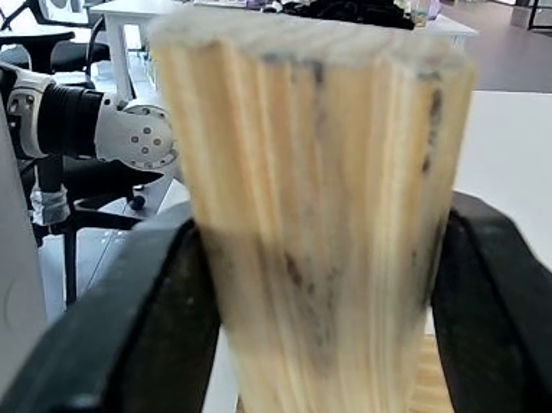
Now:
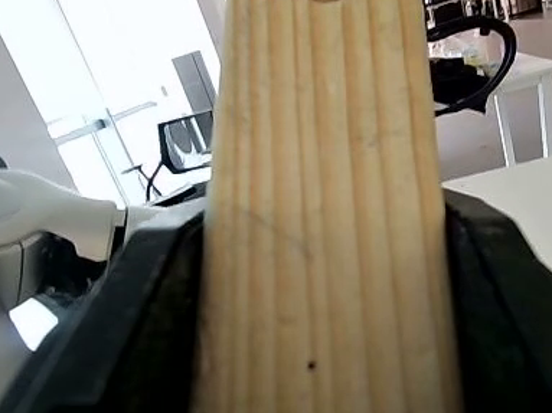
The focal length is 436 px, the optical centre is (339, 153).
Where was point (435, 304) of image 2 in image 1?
moved
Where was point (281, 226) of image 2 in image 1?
moved
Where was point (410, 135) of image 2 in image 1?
moved
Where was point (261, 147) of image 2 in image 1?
moved
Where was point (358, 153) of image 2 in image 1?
moved
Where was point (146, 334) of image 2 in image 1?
on the gripper
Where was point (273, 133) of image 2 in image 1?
moved
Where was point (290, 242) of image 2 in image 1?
moved
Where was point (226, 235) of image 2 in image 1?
moved
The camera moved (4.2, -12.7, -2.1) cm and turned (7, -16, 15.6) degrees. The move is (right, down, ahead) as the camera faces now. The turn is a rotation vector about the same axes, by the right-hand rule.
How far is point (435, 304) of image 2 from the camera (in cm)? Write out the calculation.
Match in image 1: it moved, so can't triangulate
Depth ~ 7.2 cm
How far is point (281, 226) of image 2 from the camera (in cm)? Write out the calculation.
Match in image 1: it moved, so can't triangulate
Depth ~ 7.7 cm
